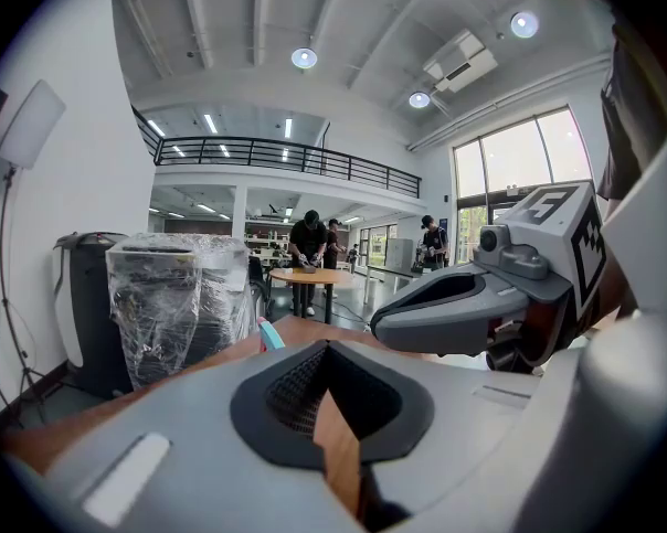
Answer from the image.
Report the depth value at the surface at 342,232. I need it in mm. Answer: 5796 mm
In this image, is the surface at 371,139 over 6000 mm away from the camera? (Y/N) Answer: N
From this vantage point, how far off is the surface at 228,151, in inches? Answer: 117.9 in
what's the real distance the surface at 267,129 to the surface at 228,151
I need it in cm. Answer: 126.3 cm
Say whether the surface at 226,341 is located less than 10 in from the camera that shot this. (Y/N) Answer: N
